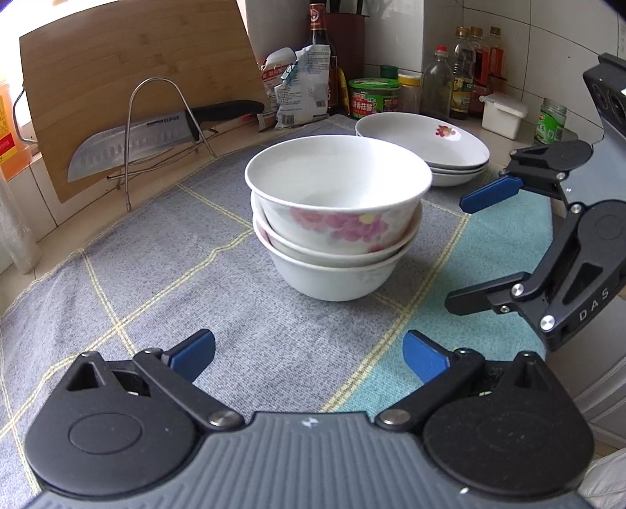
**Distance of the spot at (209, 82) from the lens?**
Close to 351 mm.

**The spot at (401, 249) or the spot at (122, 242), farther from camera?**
Probably the spot at (122, 242).

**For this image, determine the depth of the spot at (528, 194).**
About 318 mm.

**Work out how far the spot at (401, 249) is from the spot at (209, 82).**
Just about 376 mm.

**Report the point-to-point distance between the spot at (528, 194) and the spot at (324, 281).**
roughly 354 mm

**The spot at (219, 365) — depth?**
The depth is 171 mm.

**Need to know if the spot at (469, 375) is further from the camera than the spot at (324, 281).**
no

